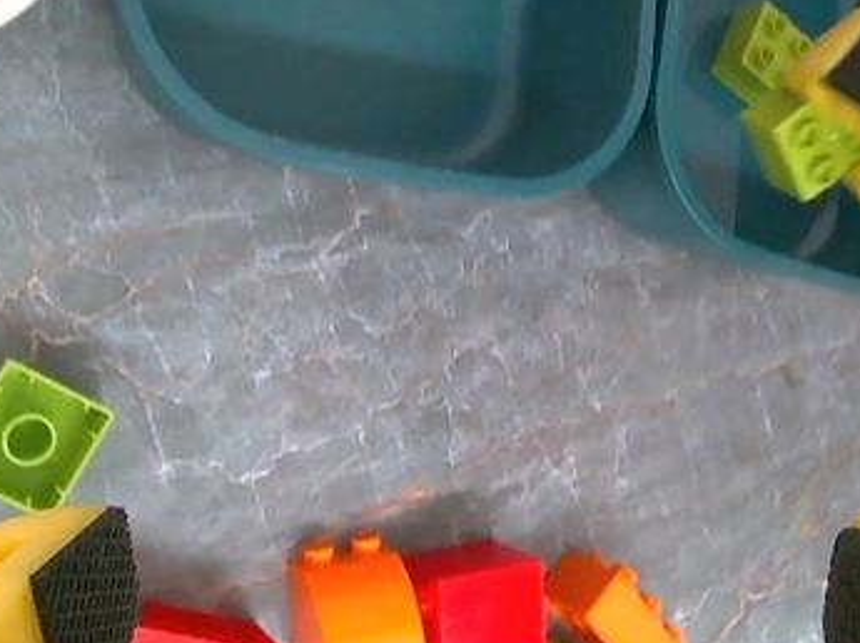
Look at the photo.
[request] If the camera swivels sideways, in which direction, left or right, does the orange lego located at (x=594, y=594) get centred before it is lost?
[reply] right
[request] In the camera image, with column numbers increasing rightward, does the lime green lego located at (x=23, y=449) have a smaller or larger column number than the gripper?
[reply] smaller
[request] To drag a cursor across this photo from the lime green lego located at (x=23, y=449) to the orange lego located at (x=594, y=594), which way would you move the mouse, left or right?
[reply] right
